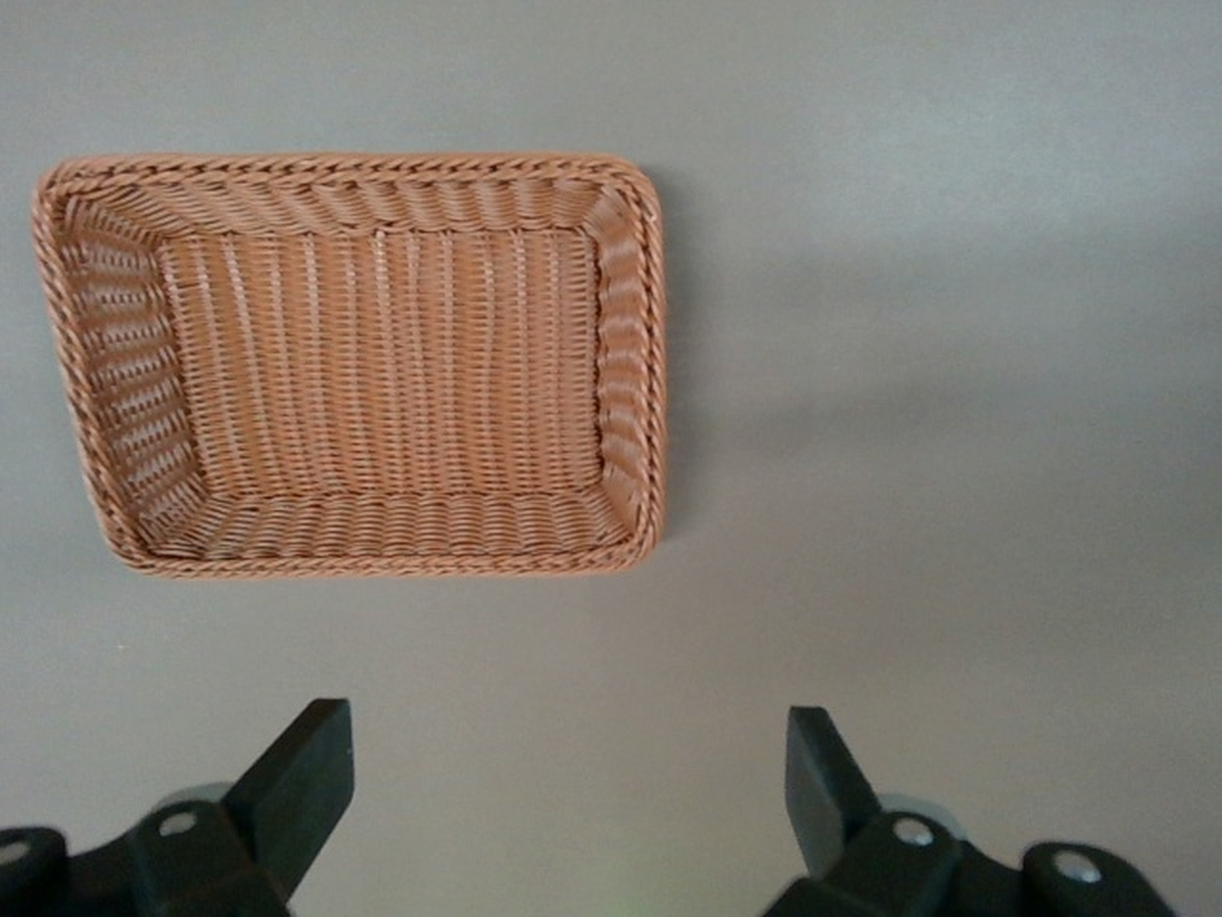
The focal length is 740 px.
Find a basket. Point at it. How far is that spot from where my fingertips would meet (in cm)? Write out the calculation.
Where the fingertips would meet: pixel (570, 746), depth ≈ 16.4 cm
Basket: pixel (346, 363), depth ≈ 48.2 cm
Ahead = object depth − fingertip depth = 48.2 − 16.4 = 31.8 cm
Right of the fingertips ≈ -16.6 cm
Down from the fingertips ≈ -12.9 cm
Straight-line distance = √(ahead² + right² + down²) = √(31.8² + (-16.6)² + (-12.9)²) = 38.1 cm
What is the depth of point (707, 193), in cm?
46.6
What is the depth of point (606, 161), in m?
0.40
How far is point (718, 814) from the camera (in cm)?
59.5
